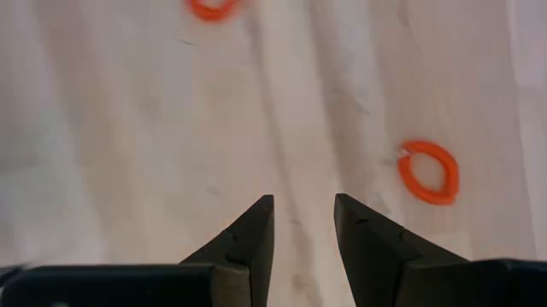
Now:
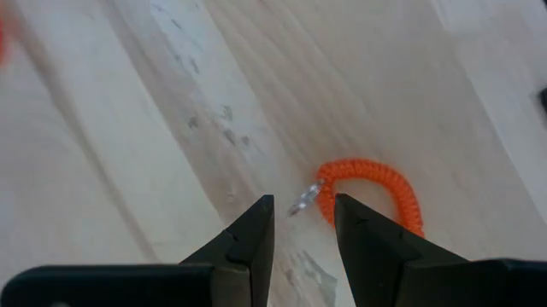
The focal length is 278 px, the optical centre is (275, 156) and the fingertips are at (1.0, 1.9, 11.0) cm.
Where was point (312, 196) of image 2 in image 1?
[395, 159]
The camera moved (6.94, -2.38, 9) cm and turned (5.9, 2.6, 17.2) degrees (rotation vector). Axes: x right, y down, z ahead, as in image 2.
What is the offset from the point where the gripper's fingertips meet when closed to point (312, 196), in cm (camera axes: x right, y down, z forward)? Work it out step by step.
Same point in image 1: (395, 159)
Lens distortion: small
Corrected for the turn = (395, 159) rotated by (-5.9, -2.6, -17.2) degrees = (380, 154)
Shift in x = 380 - 312 = 68 px
Pixels from centre = 380 - 275 = 105 px
Depth = (focal length * move right - pixels from centre * move ahead) / shift = (278 * 6.94 - 105 * 9) / 68 = (1929.32 - 945) / 68 = 984.32 / 68 = 14.5 cm
Right of the camera = (x - centre x) * depth / focal length = (312 - 275) * 14.5 / 278 = 1.9 cm
Down from the camera = (y - centre y) * depth / focal length = (196 - 156) * 14.5 / 278 = 2.1 cm
From the fingertips = (right, down, depth) - fingertips = (1.9, 2.1, 14.5) - (1.0, 1.9, 11.0) = (0.9, 0.2, 3.5) cm
Between the fingers? no
